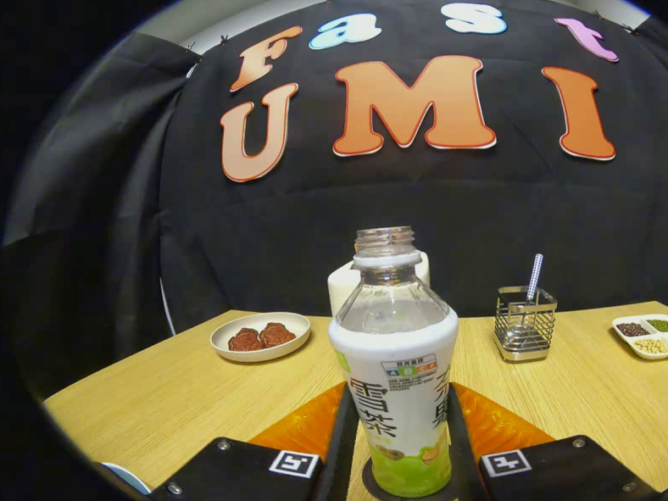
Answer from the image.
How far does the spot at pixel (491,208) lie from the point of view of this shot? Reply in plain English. Looks like 45.0cm.
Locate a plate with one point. (260,336)
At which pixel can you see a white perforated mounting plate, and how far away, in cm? This photo doesn't show any white perforated mounting plate.
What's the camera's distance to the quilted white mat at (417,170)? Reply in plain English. No quilted white mat in view, so I can't say.
